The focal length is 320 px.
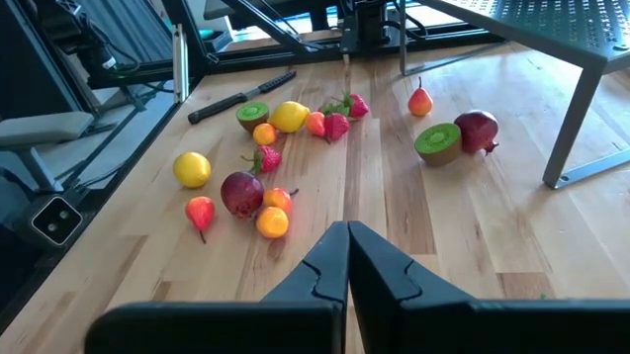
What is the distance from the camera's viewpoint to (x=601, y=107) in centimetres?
39.1

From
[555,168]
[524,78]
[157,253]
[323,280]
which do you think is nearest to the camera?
[323,280]

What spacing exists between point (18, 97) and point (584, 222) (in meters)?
2.891

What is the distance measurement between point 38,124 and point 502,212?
0.993 m

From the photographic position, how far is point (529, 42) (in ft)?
0.912

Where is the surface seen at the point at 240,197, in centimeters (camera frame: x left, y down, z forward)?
(7.7, 2.1, 33.5)

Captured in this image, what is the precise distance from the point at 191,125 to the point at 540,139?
0.496 m

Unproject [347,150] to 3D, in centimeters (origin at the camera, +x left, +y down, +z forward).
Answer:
(-4.2, -3.4, 41.1)

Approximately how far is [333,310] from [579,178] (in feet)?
1.254

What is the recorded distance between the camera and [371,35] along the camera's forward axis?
0.598 metres

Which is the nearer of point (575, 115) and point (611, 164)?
point (575, 115)

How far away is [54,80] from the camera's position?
2.126 m

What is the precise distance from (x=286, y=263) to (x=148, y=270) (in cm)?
14.2

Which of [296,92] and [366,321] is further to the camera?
[296,92]

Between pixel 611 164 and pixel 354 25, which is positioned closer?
pixel 611 164

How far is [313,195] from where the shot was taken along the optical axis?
36.2 cm

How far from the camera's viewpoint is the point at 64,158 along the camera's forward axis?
7.169ft

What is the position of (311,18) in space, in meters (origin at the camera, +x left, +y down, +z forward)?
(0.010, -0.434, 0.874)

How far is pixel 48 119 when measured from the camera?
2.617 ft

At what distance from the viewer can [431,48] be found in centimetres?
59.2

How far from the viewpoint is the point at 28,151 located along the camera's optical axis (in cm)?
79.8

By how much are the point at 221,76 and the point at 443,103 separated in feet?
1.439

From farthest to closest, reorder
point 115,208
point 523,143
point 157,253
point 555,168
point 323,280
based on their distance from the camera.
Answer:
1. point 115,208
2. point 523,143
3. point 157,253
4. point 555,168
5. point 323,280
